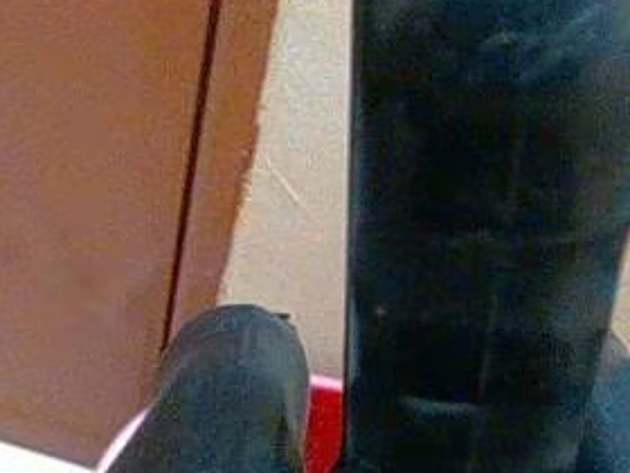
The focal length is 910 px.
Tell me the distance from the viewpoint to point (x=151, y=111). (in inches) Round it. 23
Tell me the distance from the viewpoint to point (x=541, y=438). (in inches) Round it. 2
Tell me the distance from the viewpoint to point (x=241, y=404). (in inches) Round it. 3
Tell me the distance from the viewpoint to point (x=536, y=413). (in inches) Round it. 2
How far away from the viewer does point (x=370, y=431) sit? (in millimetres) 60
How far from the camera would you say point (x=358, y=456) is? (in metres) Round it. 0.06
